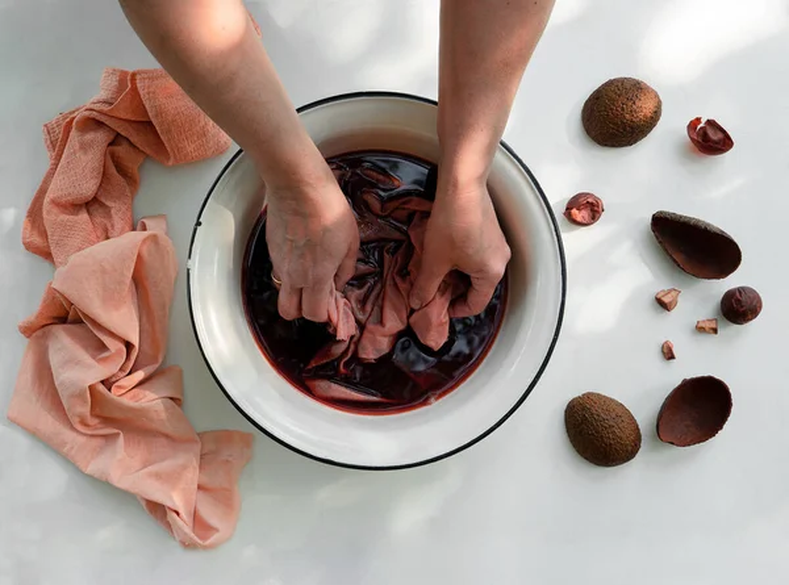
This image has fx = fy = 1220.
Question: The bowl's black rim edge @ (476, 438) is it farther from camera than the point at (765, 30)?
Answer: No

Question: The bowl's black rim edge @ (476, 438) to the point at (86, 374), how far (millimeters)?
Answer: 397

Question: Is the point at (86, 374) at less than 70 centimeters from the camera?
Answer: No

